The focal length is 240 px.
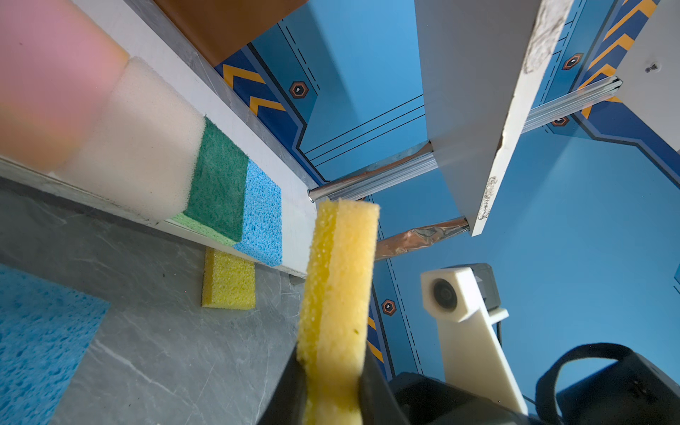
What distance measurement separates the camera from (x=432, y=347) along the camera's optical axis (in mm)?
676

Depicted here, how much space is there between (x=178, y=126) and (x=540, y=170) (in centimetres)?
93.4

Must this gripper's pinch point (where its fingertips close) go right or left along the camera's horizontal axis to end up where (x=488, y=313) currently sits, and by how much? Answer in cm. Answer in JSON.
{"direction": "right", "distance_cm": 11.0}

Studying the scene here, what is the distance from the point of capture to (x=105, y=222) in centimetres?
21.5

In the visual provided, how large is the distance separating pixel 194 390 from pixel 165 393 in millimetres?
31

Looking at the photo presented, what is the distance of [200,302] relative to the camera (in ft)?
0.911

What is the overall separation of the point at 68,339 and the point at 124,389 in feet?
0.203

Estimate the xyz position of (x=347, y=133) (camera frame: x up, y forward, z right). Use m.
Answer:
(0.212, 0.717, 0.050)

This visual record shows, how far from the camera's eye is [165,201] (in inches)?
7.07

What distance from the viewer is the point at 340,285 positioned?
2.85 inches

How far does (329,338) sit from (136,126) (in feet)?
0.649

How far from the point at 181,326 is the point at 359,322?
25.6 cm

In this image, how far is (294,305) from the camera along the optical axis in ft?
1.491

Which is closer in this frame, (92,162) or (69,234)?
(92,162)

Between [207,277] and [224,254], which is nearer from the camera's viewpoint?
[207,277]

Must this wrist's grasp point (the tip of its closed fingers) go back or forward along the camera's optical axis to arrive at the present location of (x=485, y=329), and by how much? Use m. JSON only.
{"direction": "forward", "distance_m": 0.063}

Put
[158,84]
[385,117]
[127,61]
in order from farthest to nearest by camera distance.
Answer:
[385,117]
[158,84]
[127,61]

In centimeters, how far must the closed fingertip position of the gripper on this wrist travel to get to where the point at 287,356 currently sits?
34.9

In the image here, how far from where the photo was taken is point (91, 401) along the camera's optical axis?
0.172 metres

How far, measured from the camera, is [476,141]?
23.2 cm

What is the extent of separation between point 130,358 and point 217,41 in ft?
1.637

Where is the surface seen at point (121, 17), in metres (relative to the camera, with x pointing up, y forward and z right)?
(0.168, 0.224, -0.198)

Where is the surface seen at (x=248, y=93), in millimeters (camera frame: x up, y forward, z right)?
(253, 559, -194)

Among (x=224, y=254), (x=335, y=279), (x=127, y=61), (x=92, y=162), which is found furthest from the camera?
(x=224, y=254)

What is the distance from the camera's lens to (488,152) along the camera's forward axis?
0.213m

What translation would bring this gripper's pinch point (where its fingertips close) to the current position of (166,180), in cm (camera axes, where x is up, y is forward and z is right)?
(7.1, 8.9, -12.5)

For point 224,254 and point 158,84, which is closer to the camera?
point 158,84
